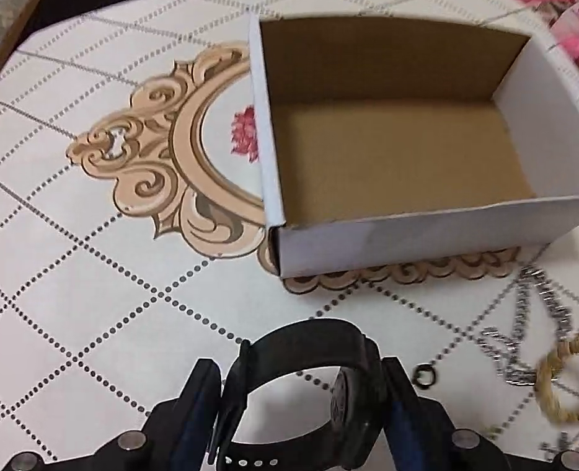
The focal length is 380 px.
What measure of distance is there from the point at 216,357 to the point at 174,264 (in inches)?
2.16

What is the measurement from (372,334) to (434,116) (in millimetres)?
150

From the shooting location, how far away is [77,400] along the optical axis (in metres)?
0.167

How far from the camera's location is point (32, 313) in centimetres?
18.5

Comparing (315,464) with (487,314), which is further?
(487,314)

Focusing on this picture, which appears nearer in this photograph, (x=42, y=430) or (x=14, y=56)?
(x=42, y=430)

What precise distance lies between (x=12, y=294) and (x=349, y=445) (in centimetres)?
21.1

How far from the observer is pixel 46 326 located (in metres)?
0.182

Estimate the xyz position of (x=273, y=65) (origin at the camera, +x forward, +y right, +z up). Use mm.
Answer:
(204, -9, 98)

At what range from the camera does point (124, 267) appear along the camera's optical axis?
0.644 feet

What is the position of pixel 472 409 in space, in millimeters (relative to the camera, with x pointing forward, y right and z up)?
(168, 97, -90)

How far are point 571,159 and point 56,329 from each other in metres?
0.310

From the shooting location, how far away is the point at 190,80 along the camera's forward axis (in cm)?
24.7

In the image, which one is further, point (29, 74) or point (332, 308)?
point (29, 74)

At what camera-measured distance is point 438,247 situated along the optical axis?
179 millimetres

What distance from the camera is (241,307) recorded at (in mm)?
189

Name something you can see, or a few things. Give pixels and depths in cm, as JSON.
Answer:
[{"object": "black watch", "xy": [312, 336], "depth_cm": 10.6}, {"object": "open white cardboard box", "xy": [449, 234], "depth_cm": 16.0}]

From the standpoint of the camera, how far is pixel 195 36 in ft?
0.874
